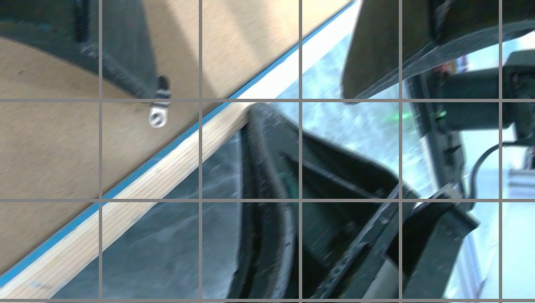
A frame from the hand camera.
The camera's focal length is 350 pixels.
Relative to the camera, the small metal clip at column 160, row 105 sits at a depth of 15 cm.
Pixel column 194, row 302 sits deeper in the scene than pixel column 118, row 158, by 4 cm.
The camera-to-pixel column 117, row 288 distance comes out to 15 cm.
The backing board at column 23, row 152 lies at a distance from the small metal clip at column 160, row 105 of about 6 cm.
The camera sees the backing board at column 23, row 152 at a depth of 12 cm.
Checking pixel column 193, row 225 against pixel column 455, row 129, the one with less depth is pixel column 193, row 225.
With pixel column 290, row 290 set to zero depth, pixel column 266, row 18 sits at 9 cm.
